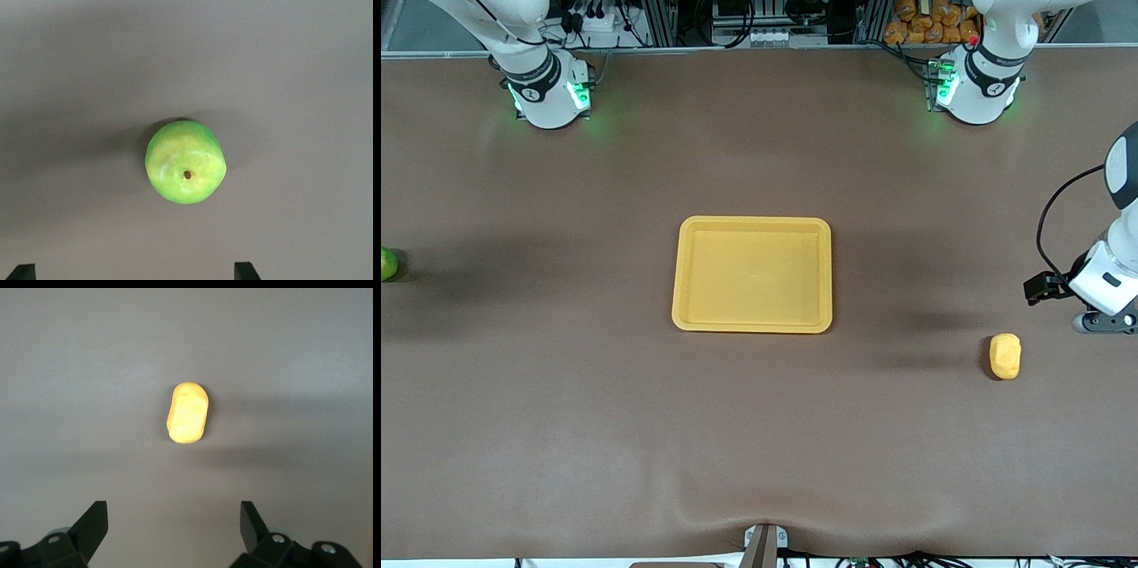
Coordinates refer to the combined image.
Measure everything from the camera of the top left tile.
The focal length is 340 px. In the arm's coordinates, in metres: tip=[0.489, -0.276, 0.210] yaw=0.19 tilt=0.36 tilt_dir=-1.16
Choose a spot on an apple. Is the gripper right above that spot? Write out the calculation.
Apple: pixel (186, 161)
Where the gripper would land: (127, 112)
Offset right in the image ~ 0.053 m
Offset up in the image ~ -0.028 m
Image right, in the arm's axes = (cos(yaw), sin(yaw)) = (cos(0.19), sin(0.19)) = (0.982, 0.189)
Image up, in the arm's axes = (-sin(yaw), cos(yaw)) = (-0.189, 0.982)
Move = offset right * image right + offset up * image up = 0.053 * (0.982, 0.189) + (-0.028) * (-0.189, 0.982) = (0.057, -0.017) m
Goal = tip + move = (0.489, -0.276) + (0.057, -0.017) = (0.546, -0.293) m
Length of the move = sqrt(0.057**2 + (-0.017)**2) = 0.059 m
Lined up (within 0.02 m)? 0.059 >= 0.02, so no
